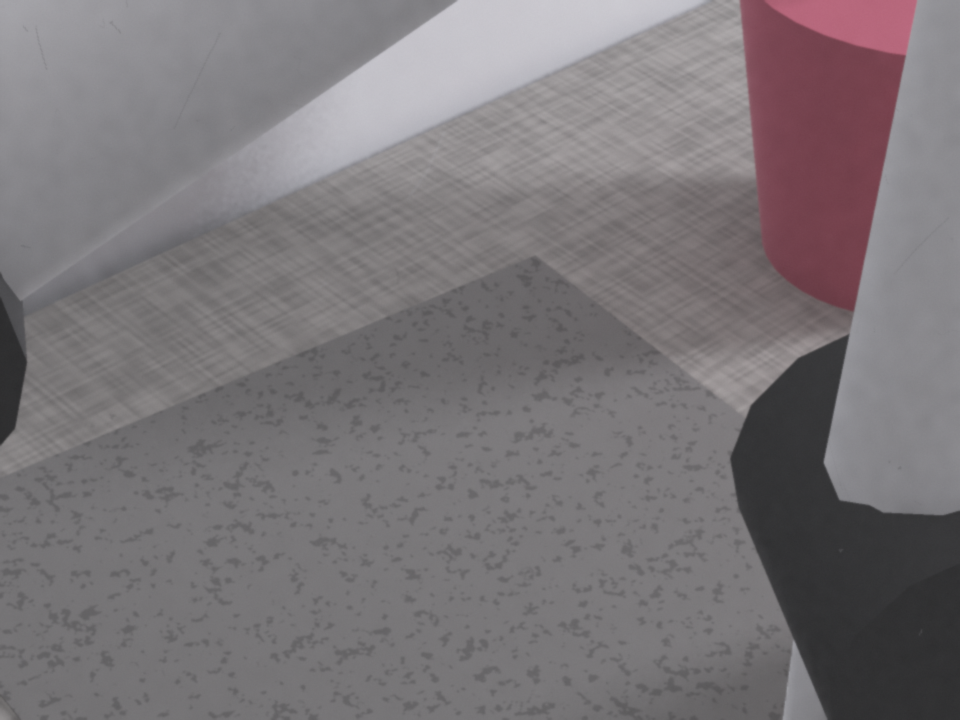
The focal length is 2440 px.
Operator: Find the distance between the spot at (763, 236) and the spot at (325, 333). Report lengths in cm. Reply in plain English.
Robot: I'd say 16.8 centimetres.
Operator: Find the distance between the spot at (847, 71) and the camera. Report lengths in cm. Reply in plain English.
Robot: Maybe 79.9 centimetres.
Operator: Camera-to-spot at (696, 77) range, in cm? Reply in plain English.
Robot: Close to 100.0 centimetres.
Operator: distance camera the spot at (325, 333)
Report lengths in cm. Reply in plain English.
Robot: That's 85.8 centimetres.
